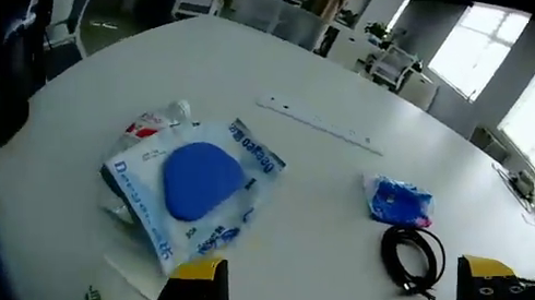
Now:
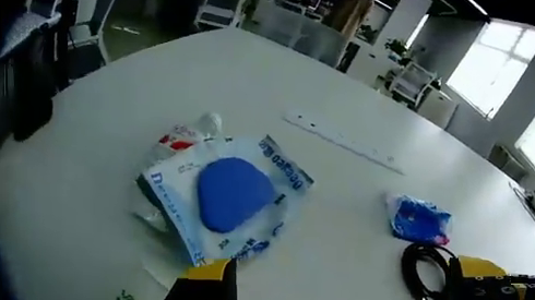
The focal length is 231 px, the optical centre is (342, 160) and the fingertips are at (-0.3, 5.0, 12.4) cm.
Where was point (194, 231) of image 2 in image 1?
[159, 220]
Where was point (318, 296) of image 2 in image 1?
[292, 284]
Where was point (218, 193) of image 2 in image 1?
[185, 180]
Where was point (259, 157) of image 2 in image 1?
[228, 141]
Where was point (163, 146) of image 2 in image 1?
[129, 135]
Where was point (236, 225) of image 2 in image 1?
[204, 212]
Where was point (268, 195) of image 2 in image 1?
[238, 180]
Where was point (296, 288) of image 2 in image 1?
[269, 276]
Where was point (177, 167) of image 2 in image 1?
[141, 155]
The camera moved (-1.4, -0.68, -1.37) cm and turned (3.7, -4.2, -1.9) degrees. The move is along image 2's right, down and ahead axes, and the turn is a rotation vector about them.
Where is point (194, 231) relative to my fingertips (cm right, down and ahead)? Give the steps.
Same point in image 1: (159, 220)
Lens distortion: too large to triangulate
Depth ~ 16.7 cm
Right of the camera ~ -13.2 cm
Down from the camera ~ 6.3 cm
From the fingertips = (right, down, depth) - fingertips = (-13.2, 6.3, 16.7) - (-0.3, 5.0, 12.4) = (-12.9, 1.3, 4.3) cm
Is that point where the fingertips would close? no
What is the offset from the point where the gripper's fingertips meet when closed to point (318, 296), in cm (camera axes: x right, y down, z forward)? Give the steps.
Same point in image 1: (292, 284)
Lens distortion: too large to triangulate
Depth ~ 21.4 cm
Right of the camera ~ -2.6 cm
Down from the camera ~ 14.5 cm
From the fingertips = (right, down, depth) - fingertips = (-2.6, 14.5, 21.4) - (-0.3, 5.0, 12.4) = (-2.3, 9.5, 9.0) cm
Is that point where the fingertips would close? no
